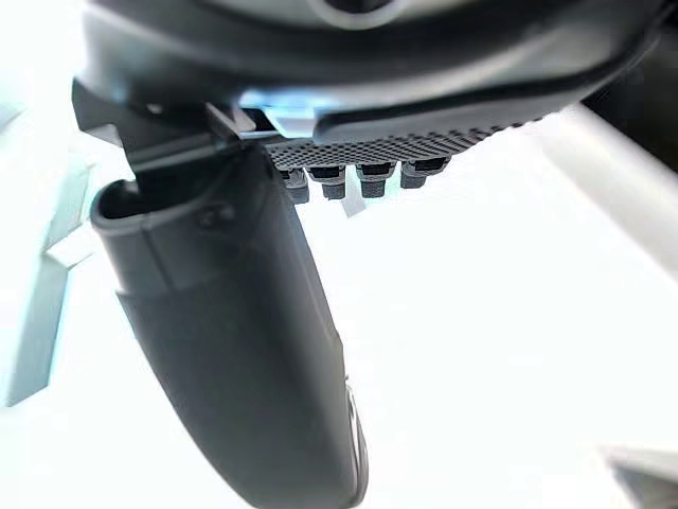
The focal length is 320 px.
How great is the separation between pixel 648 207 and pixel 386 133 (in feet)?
0.820

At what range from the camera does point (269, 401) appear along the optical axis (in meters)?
0.060

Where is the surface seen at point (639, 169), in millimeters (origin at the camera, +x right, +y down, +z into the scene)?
(193, -59, 208)

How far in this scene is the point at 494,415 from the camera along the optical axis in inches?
23.90

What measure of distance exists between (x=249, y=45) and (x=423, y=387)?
72.9 cm

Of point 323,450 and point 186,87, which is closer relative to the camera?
point 186,87

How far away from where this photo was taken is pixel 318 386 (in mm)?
65

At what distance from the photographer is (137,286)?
0.048 m

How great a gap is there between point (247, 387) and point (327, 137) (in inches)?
1.94

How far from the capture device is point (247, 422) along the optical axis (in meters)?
0.061

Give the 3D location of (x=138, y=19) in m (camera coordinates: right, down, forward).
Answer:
(-0.027, -0.031, 0.040)

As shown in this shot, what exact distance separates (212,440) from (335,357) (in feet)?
0.093

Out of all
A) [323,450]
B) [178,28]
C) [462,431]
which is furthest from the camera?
[462,431]

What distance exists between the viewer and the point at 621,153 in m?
0.213

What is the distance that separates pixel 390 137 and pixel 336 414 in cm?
6.1

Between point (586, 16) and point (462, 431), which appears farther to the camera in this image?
point (462, 431)

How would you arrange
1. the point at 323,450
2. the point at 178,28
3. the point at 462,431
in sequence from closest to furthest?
the point at 178,28 → the point at 323,450 → the point at 462,431

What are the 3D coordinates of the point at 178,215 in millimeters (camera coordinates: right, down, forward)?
(-25, -6, 48)

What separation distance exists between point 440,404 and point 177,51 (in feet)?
2.381

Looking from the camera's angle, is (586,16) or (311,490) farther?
(311,490)

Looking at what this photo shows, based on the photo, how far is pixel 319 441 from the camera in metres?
0.067

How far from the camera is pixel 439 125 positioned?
0.204 ft

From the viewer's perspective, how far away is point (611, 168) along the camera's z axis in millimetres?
226
